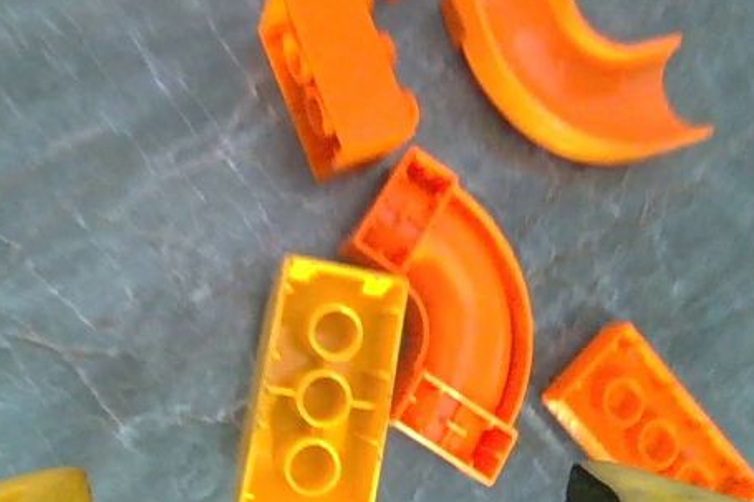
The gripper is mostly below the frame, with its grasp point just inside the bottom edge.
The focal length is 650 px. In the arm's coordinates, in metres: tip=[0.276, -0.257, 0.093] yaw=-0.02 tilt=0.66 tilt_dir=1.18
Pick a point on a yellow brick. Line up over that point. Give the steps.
Yellow brick: at (320, 398)
Spot straight below the gripper: (258, 446)
Gap right in the picture ~ 0.015 m
Gap up in the picture ~ 0.010 m
Picture right, in the arm's axes = (cos(yaw), sin(yaw)) = (cos(-0.02), sin(-0.02)) = (1.000, -0.020)
Picture up, in the arm's axes = (-sin(yaw), cos(yaw)) = (0.020, 1.000)
Move = gap right * picture right + gap up * picture up = 0.015 * (1.000, -0.020) + 0.010 * (0.020, 1.000) = (0.015, 0.010) m
Goal = tip + move = (0.276, -0.257) + (0.015, 0.010) = (0.291, -0.247) m
Length of the move = sqrt(0.015**2 + 0.010**2) = 0.018 m
Already lined up (within 0.02 m)? 0.018 < 0.02, so yes
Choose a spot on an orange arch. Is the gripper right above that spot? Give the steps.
Orange arch: at (464, 330)
Spot straight below the gripper: (258, 446)
Gap right in the picture ~ 0.056 m
Gap up in the picture ~ 0.026 m
Picture right, in the arm's axes = (cos(yaw), sin(yaw)) = (cos(-0.02), sin(-0.02)) = (1.000, -0.020)
Picture up, in the arm's axes = (-sin(yaw), cos(yaw)) = (0.020, 1.000)
Move = gap right * picture right + gap up * picture up = 0.056 * (1.000, -0.020) + 0.026 * (0.020, 1.000) = (0.057, 0.025) m
Goal = tip + move = (0.276, -0.257) + (0.057, 0.025) = (0.333, -0.232) m
Length of the move = sqrt(0.057**2 + 0.025**2) = 0.062 m
Lined up (within 0.02 m)? 0.062 >= 0.02, so no
